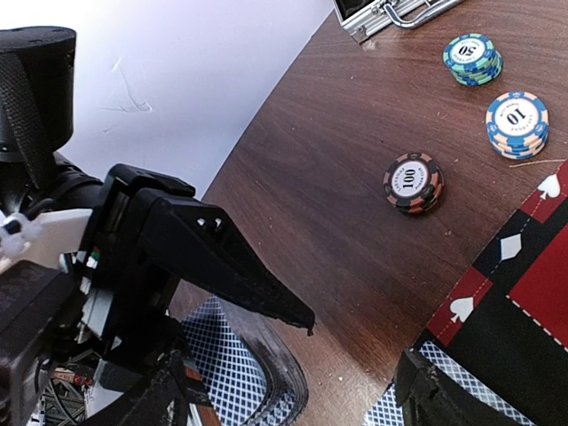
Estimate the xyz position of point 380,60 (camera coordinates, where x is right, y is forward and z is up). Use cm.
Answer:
(9.2, 26.7, 15.0)

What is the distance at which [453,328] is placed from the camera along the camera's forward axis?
0.136 meters

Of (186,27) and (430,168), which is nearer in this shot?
(430,168)

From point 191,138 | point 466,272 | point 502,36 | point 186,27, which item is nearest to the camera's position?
point 466,272

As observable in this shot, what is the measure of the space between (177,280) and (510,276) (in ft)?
0.604

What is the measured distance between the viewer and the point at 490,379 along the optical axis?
0.360 feet

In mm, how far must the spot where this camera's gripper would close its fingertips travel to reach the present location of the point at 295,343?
129

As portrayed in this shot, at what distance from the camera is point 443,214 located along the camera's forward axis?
16.9 centimetres

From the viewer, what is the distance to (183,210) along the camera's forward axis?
108 mm

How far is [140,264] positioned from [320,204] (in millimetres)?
166

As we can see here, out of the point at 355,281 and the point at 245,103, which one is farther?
the point at 245,103

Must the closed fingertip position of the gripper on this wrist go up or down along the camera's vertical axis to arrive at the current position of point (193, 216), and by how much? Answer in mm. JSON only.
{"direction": "up", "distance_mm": 52}

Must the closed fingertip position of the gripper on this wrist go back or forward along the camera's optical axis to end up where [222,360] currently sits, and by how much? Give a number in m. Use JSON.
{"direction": "forward", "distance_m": 0.033}

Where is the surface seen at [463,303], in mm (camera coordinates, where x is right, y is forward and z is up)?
(94, 138, -50)

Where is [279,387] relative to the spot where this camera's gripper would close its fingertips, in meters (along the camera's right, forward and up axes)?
(-0.005, 0.005, -0.010)

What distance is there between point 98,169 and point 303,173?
341mm

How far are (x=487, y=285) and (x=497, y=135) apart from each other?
0.085m

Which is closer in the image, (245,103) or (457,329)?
(457,329)

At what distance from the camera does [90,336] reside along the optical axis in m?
0.115

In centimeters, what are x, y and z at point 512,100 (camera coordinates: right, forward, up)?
(13.5, 13.9, 6.6)

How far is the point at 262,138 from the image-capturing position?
0.370 meters

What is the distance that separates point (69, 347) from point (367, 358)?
16.0cm

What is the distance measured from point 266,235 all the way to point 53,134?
207 millimetres

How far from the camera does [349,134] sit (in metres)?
0.259

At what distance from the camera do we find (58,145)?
0.401 ft

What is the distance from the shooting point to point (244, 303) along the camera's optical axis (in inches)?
4.38

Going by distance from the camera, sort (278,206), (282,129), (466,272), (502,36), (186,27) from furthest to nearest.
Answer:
(186,27), (282,129), (278,206), (502,36), (466,272)
